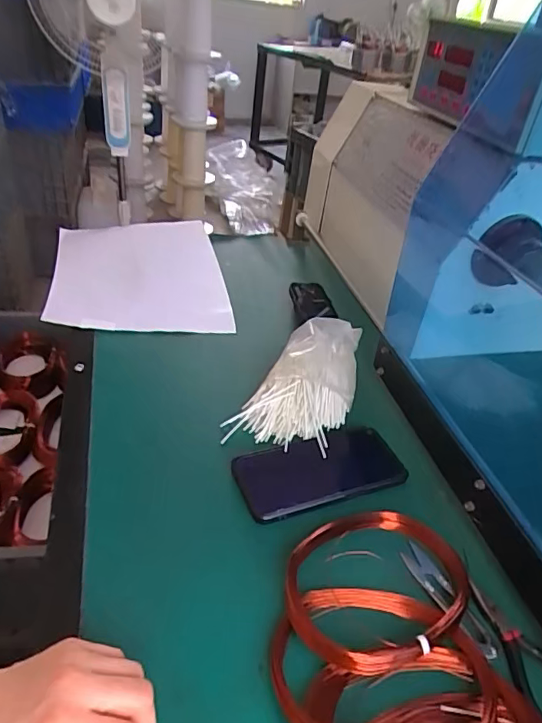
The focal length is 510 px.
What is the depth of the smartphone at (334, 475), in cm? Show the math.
Edge pixels: (241, 495), (392, 450)
Physical size parallel to the image plane ≈ 15.5 cm
Size in the image = √((392 - 241)² + (495 - 450)²) = 158 px
Depth = focal length · physical size / size in the image = 510 · 15.5 / 158 = 50.0 cm
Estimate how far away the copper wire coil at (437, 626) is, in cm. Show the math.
Edge pixels: (284, 591), (469, 591)
Physical size parallel to the image plane ≈ 14.8 cm
Size in the image = 469 - 284 = 185 px
Depth = focal length · physical size / size in the image = 510 · 14.8 / 185 = 40.8 cm
